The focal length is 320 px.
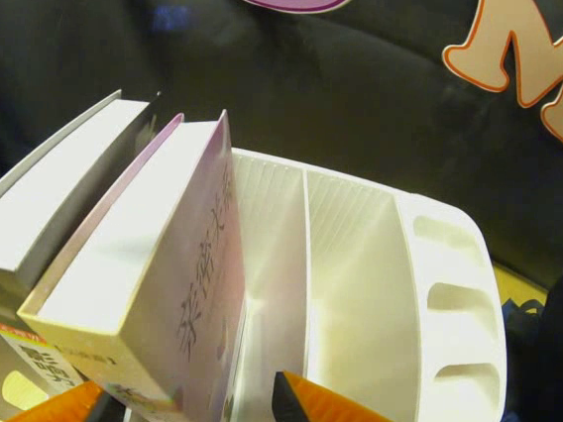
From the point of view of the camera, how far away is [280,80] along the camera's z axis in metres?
0.455

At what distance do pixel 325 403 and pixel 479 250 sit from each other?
22.2 cm

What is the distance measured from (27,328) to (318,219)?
243 mm

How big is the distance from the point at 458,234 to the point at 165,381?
272mm

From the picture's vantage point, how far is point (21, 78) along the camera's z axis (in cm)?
35.5

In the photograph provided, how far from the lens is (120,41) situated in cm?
39.7

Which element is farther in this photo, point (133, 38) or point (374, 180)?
point (374, 180)

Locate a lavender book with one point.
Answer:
(157,292)

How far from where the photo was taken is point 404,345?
0.596 feet

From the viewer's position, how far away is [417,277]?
0.653 ft

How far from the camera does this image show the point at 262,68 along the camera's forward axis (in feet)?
1.460

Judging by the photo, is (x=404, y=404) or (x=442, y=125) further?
(x=442, y=125)

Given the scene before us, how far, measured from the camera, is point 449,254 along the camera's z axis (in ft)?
0.789

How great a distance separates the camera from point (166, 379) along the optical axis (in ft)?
0.240

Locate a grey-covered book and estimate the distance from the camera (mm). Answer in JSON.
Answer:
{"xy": [37, 213], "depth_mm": 63}

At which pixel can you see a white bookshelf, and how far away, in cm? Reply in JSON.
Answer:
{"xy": [364, 283], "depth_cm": 27.3}

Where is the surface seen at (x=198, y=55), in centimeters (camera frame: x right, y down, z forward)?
(-11.3, -28.6, 44.0)

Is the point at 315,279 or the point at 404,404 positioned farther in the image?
the point at 315,279

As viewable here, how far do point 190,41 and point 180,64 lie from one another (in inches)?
2.02

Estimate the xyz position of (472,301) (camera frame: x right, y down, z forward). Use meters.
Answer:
(0.161, 0.074, 0.215)
